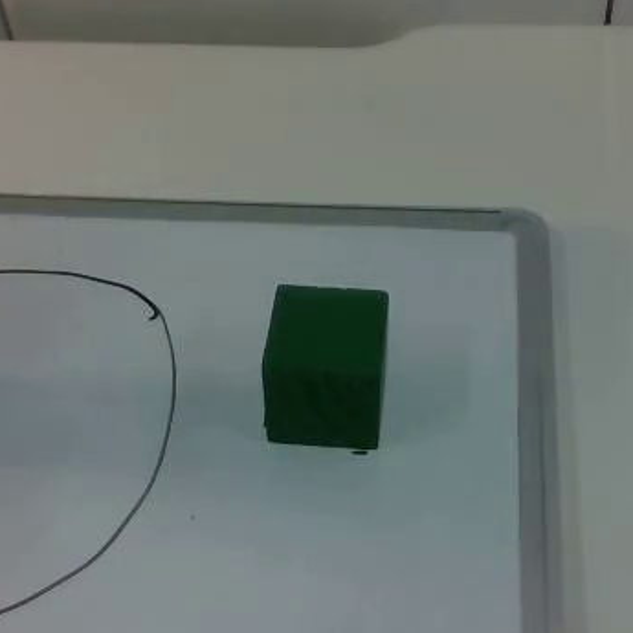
the green cube at (323, 356) physical width (millimeters) = 49
sensor-to-green cube at (323, 356) distance (millimeters) = 453
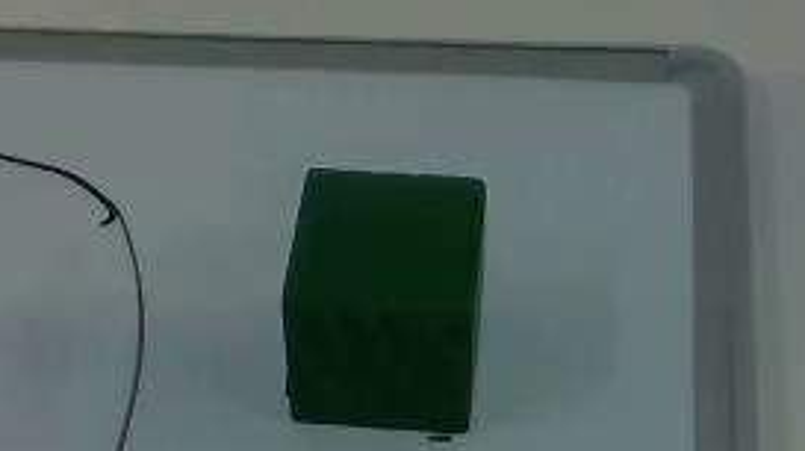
sensor-to-green cube at (381, 290) distance (millimeters) = 451
